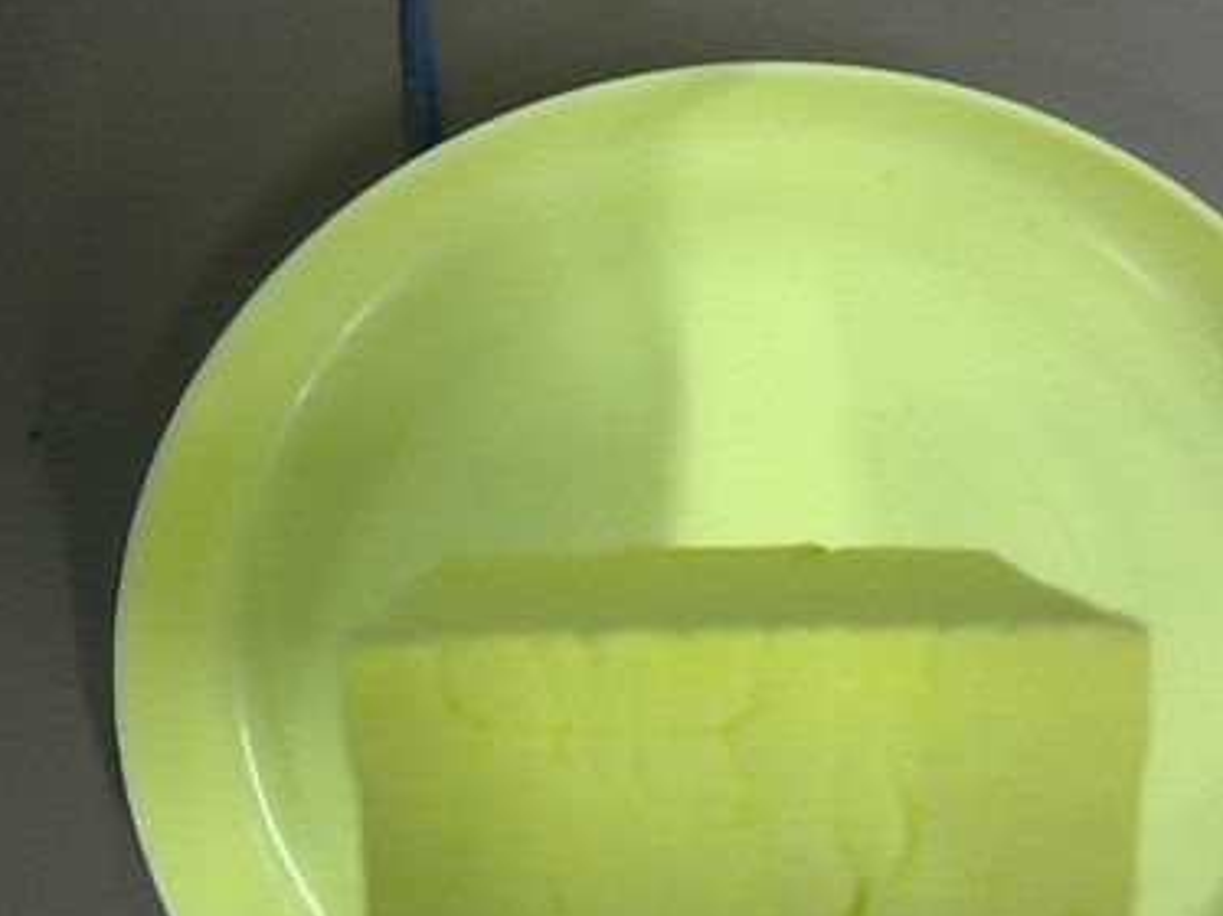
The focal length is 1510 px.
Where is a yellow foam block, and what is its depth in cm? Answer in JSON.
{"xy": [747, 878], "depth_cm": 11.5}
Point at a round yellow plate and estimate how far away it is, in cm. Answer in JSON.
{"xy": [537, 345], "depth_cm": 22.4}
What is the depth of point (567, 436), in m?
0.227
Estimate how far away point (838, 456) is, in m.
0.226
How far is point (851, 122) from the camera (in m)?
0.212
